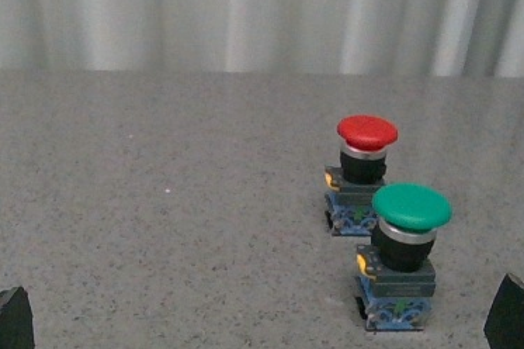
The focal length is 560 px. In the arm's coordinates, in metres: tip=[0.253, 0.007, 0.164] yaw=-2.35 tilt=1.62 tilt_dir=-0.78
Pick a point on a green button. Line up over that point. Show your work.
Green button: pixel (415, 208)
Where the gripper would land: below the image
Error right in the image ≈ 0.099 m
Error up in the image ≈ 0.157 m
Image right, in the arm's axes = (cos(yaw), sin(yaw)) = (cos(-2.35), sin(-2.35)) = (-0.703, -0.711)
Image up, in the arm's axes = (-sin(yaw), cos(yaw)) = (0.711, -0.703)
Move = error right * image right + error up * image up = 0.099 * (-0.703, -0.711) + 0.157 * (0.711, -0.703) = (0.042, -0.181) m
Target = tip + move = (0.253, 0.007) + (0.042, -0.181) = (0.295, -0.174) m
Distance to move = sqrt(0.042^2 + (-0.181)^2) = 0.186 m
Lined up to begin with (within 0.02 m)? 0.186 >= 0.02, so no
